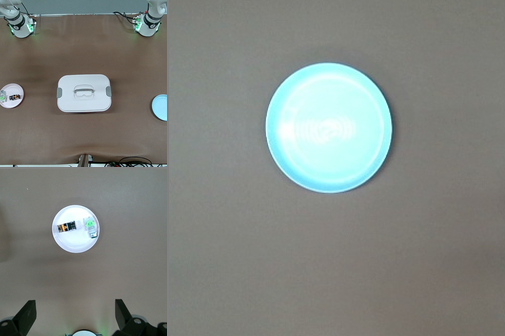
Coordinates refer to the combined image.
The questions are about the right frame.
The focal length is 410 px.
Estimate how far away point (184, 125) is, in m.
0.61
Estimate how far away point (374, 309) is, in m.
0.65
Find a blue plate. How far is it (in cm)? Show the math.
Position in the image: (328, 126)
Edge pixels: (283, 82), (375, 173)
Span in pixels = √((375 - 283)² + (173 - 82)²) = 129 px
Real span ≈ 18.6 cm
Depth = focal length × real span / span in pixels = 410 × 18.6 / 129 = 59.1 cm
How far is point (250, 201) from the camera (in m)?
0.63
